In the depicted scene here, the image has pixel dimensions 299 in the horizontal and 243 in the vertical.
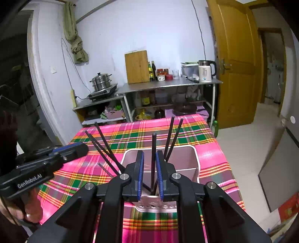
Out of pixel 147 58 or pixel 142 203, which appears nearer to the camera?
pixel 142 203

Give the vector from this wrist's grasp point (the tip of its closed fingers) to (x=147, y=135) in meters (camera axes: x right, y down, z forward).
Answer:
(-0.006, 0.008, 0.383)

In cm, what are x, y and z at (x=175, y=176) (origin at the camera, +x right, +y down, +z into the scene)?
(2.0, 3.8, 7.9)

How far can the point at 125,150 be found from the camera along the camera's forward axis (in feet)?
1.47

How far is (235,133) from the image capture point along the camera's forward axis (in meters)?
1.31

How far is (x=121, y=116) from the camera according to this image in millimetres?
1339

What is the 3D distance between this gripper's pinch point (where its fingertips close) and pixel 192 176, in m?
0.13

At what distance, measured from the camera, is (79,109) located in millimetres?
1361

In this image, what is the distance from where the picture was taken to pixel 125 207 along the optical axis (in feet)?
0.82

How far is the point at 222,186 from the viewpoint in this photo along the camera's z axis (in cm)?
23.8

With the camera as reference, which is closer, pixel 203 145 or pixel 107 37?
pixel 203 145

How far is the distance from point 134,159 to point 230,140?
1489mm

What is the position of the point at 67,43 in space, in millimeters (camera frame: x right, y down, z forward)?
(-1156, -1168, 1003)

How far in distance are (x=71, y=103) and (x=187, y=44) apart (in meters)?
1.73

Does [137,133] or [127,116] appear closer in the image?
[137,133]

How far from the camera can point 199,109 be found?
1.30 meters

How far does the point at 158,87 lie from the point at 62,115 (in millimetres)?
1182

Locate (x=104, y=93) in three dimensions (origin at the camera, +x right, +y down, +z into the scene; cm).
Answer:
(-51.3, -36.7, 121.2)

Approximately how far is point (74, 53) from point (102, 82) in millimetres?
751

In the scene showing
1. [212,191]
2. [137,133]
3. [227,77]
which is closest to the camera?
[212,191]

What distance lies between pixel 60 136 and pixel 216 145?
5.184ft

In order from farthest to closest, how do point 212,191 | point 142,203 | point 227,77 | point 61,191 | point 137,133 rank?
point 227,77
point 137,133
point 61,191
point 142,203
point 212,191

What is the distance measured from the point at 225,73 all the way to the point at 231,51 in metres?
0.31

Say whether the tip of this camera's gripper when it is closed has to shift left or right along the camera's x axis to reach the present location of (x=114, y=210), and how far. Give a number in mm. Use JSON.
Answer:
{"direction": "left", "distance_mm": 21}

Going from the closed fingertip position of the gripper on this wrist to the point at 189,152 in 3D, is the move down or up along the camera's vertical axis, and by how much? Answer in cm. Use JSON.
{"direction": "down", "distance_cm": 2.1}

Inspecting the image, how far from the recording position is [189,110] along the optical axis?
1296 mm

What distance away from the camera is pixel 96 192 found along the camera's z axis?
0.214ft
